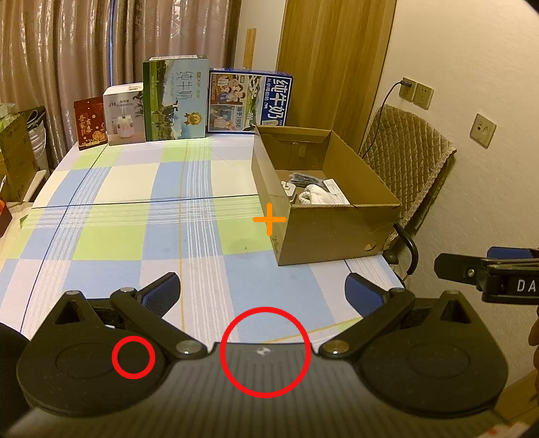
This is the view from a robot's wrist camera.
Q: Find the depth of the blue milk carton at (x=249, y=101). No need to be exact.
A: The blue milk carton at (x=249, y=101) appears at a camera distance of 79 cm.
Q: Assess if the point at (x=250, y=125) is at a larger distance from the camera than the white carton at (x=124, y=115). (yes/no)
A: Yes.
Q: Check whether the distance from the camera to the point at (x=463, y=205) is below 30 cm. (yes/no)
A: No.
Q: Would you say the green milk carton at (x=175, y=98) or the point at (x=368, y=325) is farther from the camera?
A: Of the green milk carton at (x=175, y=98) and the point at (x=368, y=325), the more remote from the camera is the green milk carton at (x=175, y=98).
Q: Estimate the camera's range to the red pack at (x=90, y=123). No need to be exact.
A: The camera is separated from the red pack at (x=90, y=123) by 63 cm.
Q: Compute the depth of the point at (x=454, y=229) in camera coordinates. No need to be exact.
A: In camera coordinates, the point at (x=454, y=229) has a depth of 71 cm.
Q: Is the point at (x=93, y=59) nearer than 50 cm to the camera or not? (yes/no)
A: No.
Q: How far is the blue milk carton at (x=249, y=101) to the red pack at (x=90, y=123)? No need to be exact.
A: The real-world distance between the blue milk carton at (x=249, y=101) and the red pack at (x=90, y=123) is approximately 54 cm.
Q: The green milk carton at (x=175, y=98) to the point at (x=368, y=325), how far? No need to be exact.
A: The real-world distance between the green milk carton at (x=175, y=98) and the point at (x=368, y=325) is approximately 79 cm.
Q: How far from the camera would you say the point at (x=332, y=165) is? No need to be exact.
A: The camera sees the point at (x=332, y=165) at a depth of 65 cm.
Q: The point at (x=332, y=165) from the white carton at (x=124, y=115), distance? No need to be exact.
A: Measured point to point, the point at (x=332, y=165) and the white carton at (x=124, y=115) are 65 cm apart.
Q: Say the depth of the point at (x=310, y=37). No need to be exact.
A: The point at (x=310, y=37) lies at roughly 76 cm from the camera.
